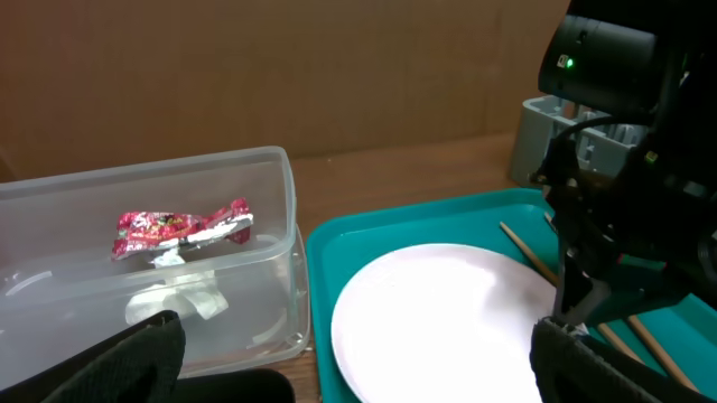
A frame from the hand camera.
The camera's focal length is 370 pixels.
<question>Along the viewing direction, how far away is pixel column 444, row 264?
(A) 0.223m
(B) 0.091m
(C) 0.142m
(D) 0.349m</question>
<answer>D</answer>
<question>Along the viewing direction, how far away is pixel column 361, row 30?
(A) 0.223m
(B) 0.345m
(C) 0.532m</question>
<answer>C</answer>
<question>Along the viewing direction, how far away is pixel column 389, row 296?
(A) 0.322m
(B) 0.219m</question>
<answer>A</answer>
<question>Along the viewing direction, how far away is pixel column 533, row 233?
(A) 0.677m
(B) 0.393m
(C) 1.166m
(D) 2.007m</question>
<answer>B</answer>
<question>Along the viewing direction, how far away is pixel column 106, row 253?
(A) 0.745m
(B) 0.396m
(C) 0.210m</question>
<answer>B</answer>
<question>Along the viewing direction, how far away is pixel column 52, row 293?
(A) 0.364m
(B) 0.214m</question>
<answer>B</answer>
